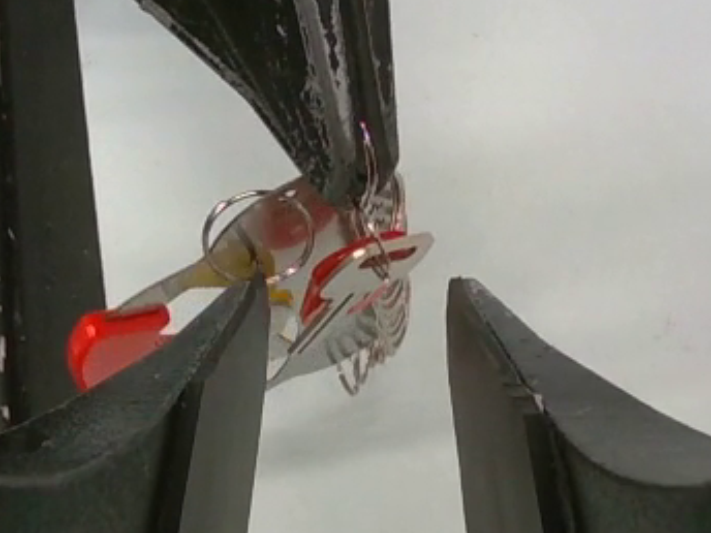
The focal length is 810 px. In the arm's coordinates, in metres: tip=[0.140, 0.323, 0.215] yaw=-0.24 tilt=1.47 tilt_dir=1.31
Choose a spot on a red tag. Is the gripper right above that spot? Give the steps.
Red tag: pixel (108, 341)
Where the gripper would land: (276, 523)
Error right in the picture: about -0.049 m
Error up in the picture: about 0.003 m
Picture right, in the arm's axes = (cos(yaw), sin(yaw)) = (cos(-0.24), sin(-0.24)) = (0.971, -0.238)
Picture up, in the arm's axes = (-sin(yaw), cos(yaw)) = (0.238, 0.971)
Move = error right * picture right + error up * picture up = -0.049 * (0.971, -0.238) + 0.003 * (0.238, 0.971) = (-0.047, 0.015) m
Goal = tip + move = (0.140, 0.323) + (-0.047, 0.015) = (0.093, 0.338) m
Distance to move = sqrt((-0.047)^2 + 0.015^2) = 0.049 m
Lined up (within 0.02 m)? 0.049 >= 0.02, so no
